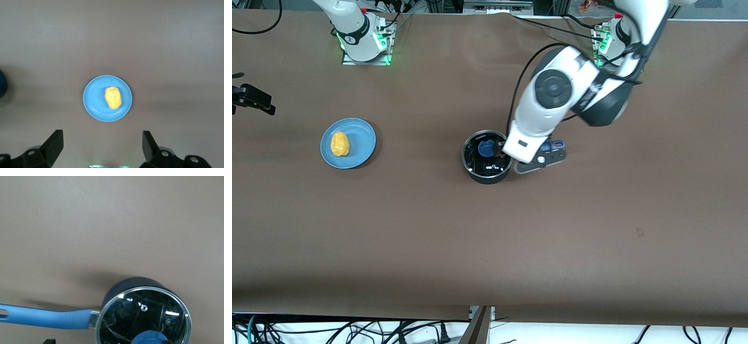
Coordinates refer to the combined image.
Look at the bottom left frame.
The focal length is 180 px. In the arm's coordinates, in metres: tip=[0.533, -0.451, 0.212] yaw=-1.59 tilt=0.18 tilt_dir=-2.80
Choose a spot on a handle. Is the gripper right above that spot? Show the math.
Handle: pixel (36, 316)
Where the gripper would land: (108, 278)
Gap right in the picture: about -0.115 m
Gap up in the picture: about -0.031 m
Picture right, in the arm's axes = (cos(yaw), sin(yaw)) = (cos(-1.59), sin(-1.59)) = (-0.019, -1.000)
Picture up, in the arm's axes = (-sin(yaw), cos(yaw)) = (1.000, -0.019)
Move = gap right * picture right + gap up * picture up = -0.115 * (-0.019, -1.000) + (-0.031) * (1.000, -0.019) = (-0.029, 0.116) m
New position = tip + move = (0.533, -0.451) + (-0.029, 0.116) = (0.504, -0.335) m
Length of the move = sqrt((-0.029)^2 + 0.116^2) = 0.120 m
Lined up (within 0.02 m)? 0.120 >= 0.02, so no
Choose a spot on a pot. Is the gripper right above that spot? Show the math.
Pot: pixel (143, 324)
Where the gripper would land: (108, 278)
Gap right in the picture: about 0.056 m
Gap up in the picture: about -0.058 m
Picture right, in the arm's axes = (cos(yaw), sin(yaw)) = (cos(-1.59), sin(-1.59)) = (-0.019, -1.000)
Picture up, in the arm's axes = (-sin(yaw), cos(yaw)) = (1.000, -0.019)
Move = gap right * picture right + gap up * picture up = 0.056 * (-0.019, -1.000) + (-0.058) * (1.000, -0.019) = (-0.059, -0.055) m
New position = tip + move = (0.533, -0.451) + (-0.059, -0.055) = (0.474, -0.506) m
Length of the move = sqrt((-0.059)^2 + (-0.055)^2) = 0.081 m
Lined up (within 0.02 m)? 0.081 >= 0.02, so no
